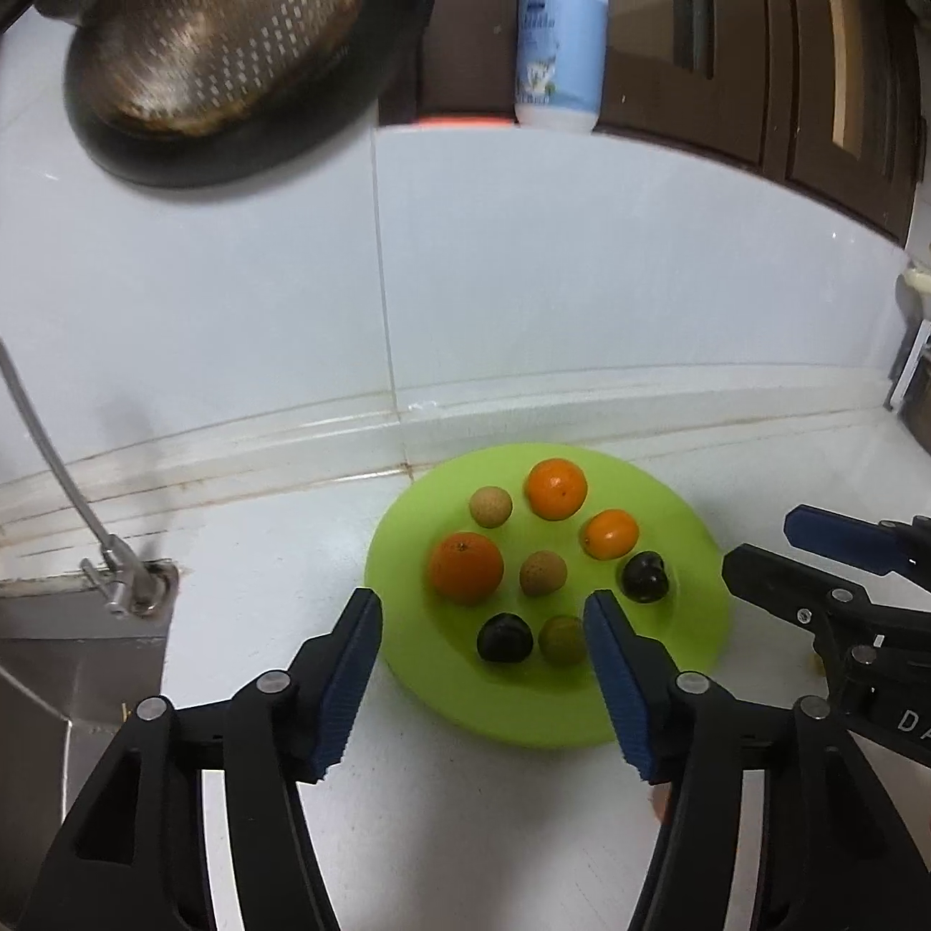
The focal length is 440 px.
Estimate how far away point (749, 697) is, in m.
0.201
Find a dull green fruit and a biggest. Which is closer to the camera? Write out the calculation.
Dull green fruit: pixel (561, 639), depth ≈ 20.9 cm
Biggest: pixel (464, 567), depth ≈ 23.4 cm
Comparison: 20.9 < 23.4
Closer to the camera: dull green fruit
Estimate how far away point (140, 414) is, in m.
0.259
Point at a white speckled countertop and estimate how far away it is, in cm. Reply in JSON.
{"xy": [258, 609], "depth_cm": 24.5}
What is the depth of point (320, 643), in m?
0.092
